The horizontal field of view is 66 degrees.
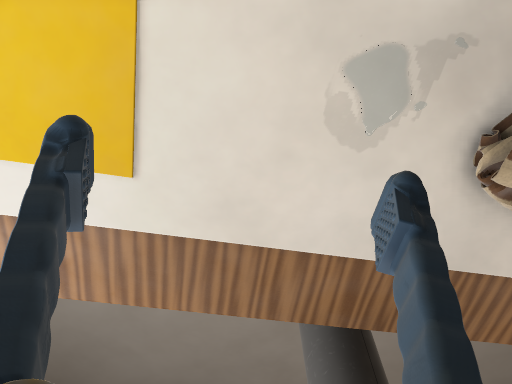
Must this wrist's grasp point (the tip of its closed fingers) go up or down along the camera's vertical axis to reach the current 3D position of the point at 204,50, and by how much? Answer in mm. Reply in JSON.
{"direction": "up", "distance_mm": 106}

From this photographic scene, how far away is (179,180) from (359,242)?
0.652 feet

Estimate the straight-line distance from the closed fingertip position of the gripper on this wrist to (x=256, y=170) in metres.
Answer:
0.199

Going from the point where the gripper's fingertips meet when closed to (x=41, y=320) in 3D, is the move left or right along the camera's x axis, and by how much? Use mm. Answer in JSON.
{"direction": "left", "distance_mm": 40}

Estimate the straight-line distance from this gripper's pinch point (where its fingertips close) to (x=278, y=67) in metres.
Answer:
0.180

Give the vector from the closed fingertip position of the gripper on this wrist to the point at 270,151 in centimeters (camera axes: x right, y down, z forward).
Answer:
(1.9, -3.0, 18.9)

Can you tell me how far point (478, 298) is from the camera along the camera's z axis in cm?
48.0

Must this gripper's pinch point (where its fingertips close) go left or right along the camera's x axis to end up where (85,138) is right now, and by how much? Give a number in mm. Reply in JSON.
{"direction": "left", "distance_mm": 59}

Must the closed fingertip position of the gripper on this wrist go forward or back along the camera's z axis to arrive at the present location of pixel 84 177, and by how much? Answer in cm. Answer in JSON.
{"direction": "back", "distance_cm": 4.3}

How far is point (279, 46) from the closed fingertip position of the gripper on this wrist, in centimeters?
18.2

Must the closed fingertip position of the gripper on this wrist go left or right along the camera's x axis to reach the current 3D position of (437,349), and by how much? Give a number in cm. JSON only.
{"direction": "right", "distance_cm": 5.0}

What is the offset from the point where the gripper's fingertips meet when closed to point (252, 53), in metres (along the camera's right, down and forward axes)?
(0.003, -0.105, 0.145)

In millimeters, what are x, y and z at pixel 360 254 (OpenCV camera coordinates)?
(113, 68, 431)

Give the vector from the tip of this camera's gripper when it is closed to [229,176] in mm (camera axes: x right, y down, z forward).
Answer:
(-19, -7, 201)

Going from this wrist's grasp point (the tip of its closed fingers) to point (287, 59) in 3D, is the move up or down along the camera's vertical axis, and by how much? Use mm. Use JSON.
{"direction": "up", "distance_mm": 101}

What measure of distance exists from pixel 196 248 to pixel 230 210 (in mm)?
67

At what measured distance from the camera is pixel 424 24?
0.314 m

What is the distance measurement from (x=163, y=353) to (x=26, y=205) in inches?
66.50

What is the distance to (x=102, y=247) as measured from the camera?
42.7 centimetres

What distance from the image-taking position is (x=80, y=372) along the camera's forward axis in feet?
5.520
